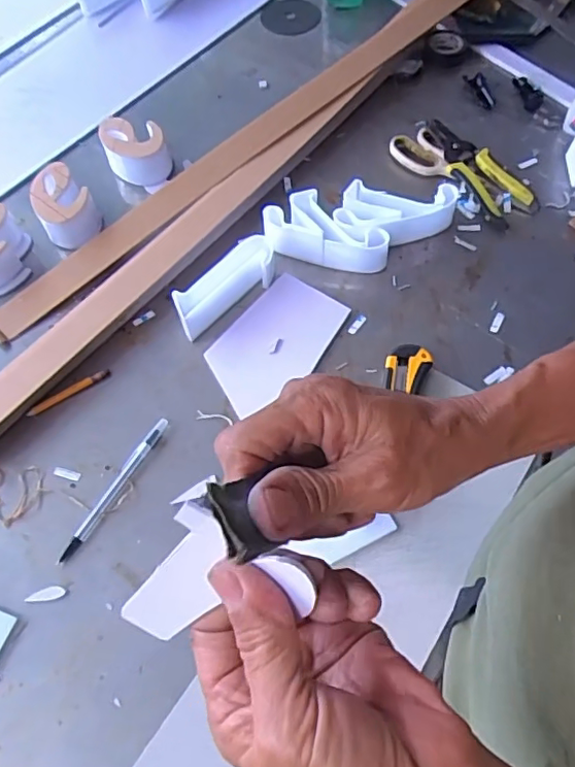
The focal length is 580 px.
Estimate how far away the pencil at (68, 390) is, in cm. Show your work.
Edges: (26, 415), (109, 371)
Actual size across the line of sight ≈ 9.2 cm
Apparent size = √((109 − 26)² + (415 − 371)²) = 94 px
Distance = focal length × actual size ÷ apparent size = 580 × 9.2 ÷ 94 = 56.8 cm
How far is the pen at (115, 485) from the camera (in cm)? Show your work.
Edges: (166, 419), (63, 563)
Actual size across the line of sight ≈ 16.0 cm
Apparent size = √((166 − 63)² + (563 − 419)²) = 177 px
Distance = focal length × actual size ÷ apparent size = 580 × 16.0 ÷ 177 = 52.4 cm
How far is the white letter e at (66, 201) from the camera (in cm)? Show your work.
Edges: (43, 168), (86, 243)
Actual size across the line of sight ≈ 9.9 cm
Apparent size = √((86 − 43)² + (243 − 168)²) = 86 px
Distance = focal length × actual size ÷ apparent size = 580 × 9.9 ÷ 86 = 66.8 cm
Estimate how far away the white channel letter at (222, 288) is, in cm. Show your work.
Edges: (179, 319), (273, 250)
Actual size across the line of sight ≈ 12.1 cm
Apparent size = √((273 − 179)² + (319 − 250)²) = 117 px
Distance = focal length × actual size ÷ apparent size = 580 × 12.1 ÷ 117 = 60.0 cm
